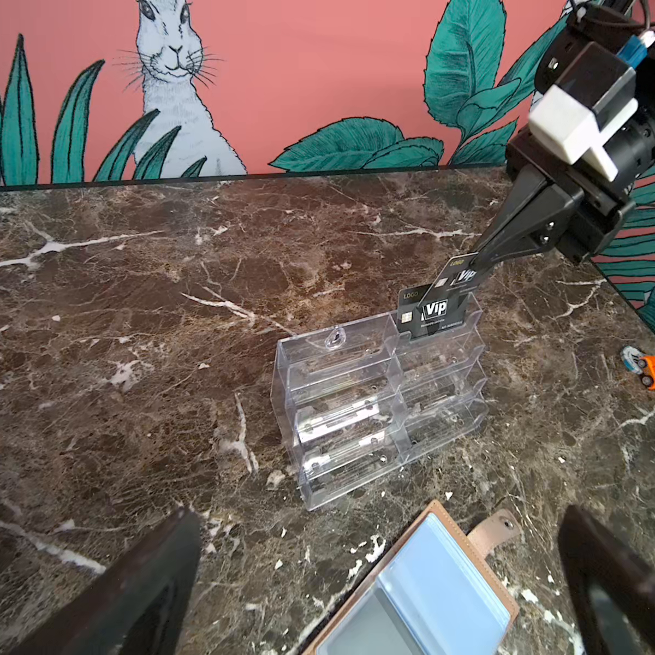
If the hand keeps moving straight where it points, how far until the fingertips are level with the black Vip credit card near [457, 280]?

242 millimetres.

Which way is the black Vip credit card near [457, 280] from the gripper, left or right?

Right.

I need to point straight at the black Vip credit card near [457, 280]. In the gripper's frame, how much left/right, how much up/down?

71 millimetres right / 32 millimetres down.

